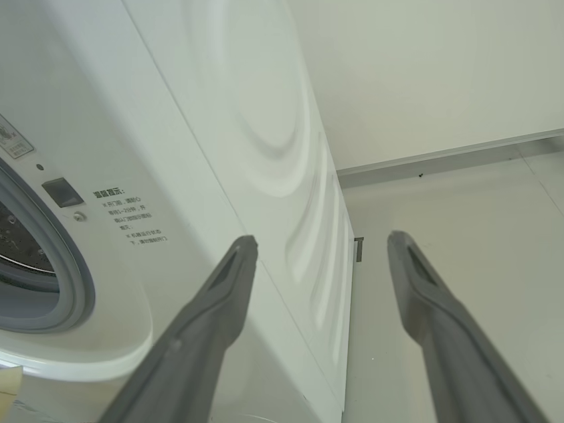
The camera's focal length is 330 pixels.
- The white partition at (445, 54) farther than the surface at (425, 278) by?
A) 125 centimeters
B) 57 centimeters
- B
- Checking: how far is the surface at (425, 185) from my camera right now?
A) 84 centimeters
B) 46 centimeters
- A
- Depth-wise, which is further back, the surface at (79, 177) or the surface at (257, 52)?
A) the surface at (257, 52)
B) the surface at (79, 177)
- A
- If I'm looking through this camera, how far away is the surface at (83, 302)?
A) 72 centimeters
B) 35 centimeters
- B
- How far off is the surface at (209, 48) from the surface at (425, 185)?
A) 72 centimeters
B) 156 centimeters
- A
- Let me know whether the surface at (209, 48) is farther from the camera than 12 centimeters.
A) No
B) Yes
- B
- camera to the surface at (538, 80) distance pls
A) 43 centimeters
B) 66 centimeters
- B
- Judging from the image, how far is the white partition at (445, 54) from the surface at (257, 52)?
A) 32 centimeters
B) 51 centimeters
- B
